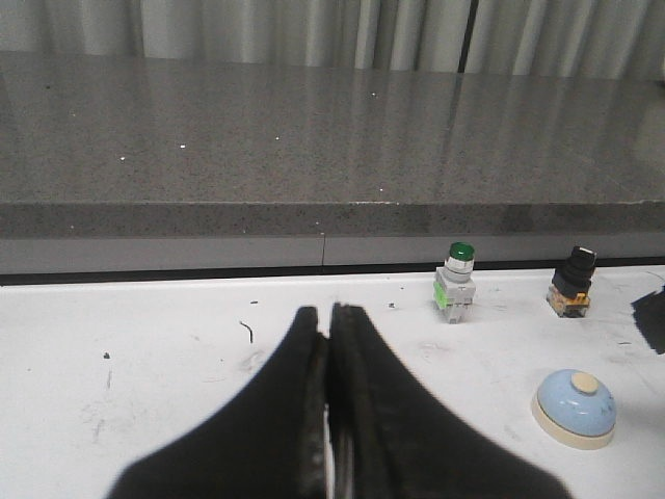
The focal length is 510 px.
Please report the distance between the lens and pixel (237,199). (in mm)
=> 531
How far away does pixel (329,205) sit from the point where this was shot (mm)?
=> 540
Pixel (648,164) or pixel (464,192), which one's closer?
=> pixel (464,192)
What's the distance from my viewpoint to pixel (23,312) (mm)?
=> 496
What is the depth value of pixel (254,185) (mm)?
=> 562
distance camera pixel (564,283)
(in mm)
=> 540
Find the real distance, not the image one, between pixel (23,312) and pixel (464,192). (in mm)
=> 474
